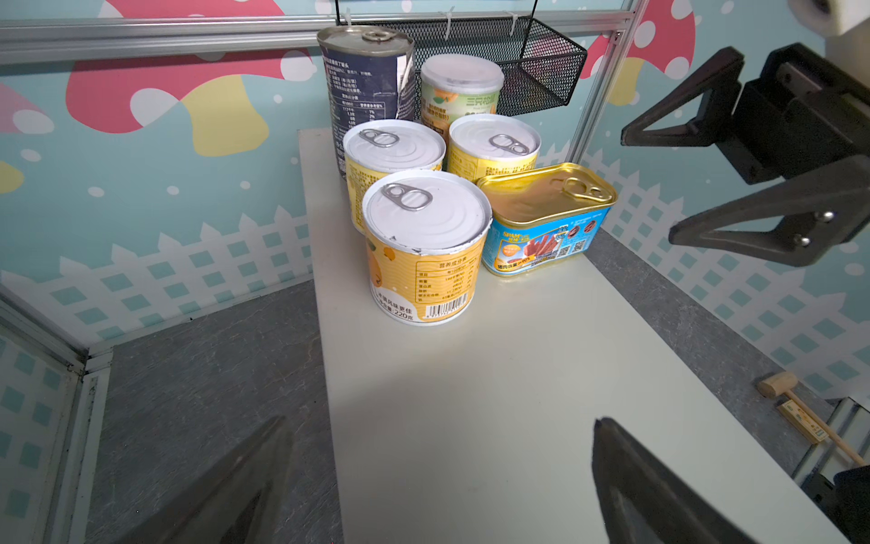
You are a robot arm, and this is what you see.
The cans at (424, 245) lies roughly 87 mm from the fingertips.
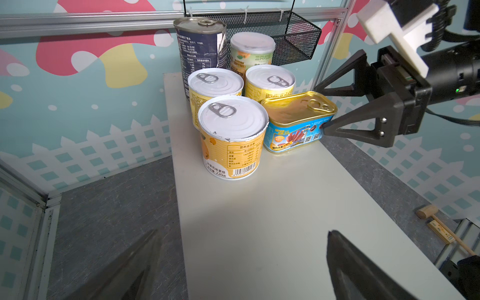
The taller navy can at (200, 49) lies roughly 229 mm from the fingertips.
